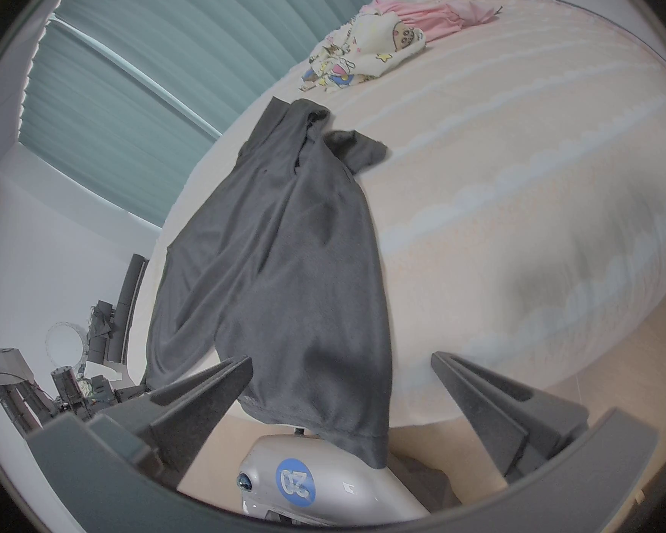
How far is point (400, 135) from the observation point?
148 millimetres

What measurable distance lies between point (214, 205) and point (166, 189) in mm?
2089

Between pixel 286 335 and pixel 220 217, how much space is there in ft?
0.89

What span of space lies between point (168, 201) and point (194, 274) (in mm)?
2300

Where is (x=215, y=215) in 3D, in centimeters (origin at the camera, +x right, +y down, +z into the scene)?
(-21.7, -9.3, 32.5)

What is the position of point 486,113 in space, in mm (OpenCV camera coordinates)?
(122, -121, 104)

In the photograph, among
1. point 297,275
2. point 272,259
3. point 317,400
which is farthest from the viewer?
point 272,259

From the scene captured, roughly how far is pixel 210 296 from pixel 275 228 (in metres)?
0.12

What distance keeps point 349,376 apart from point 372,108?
26.0cm

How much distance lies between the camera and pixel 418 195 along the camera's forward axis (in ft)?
0.39

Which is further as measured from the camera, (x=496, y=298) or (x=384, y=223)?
(x=384, y=223)

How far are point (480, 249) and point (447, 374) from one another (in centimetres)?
6.3

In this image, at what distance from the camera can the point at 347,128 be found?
0.646 feet

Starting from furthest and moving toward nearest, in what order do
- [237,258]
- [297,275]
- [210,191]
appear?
[210,191], [237,258], [297,275]

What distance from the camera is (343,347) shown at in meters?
0.11

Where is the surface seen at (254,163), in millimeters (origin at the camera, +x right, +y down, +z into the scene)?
(-137, -178, 304)

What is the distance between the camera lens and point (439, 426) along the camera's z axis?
0.258 feet

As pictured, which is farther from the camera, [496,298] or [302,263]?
[302,263]

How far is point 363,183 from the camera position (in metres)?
0.15

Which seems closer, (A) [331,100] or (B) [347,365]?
(B) [347,365]

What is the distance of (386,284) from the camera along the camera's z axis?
4.36 inches

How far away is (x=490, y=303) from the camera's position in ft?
0.26

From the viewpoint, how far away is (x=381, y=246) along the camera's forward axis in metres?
0.12
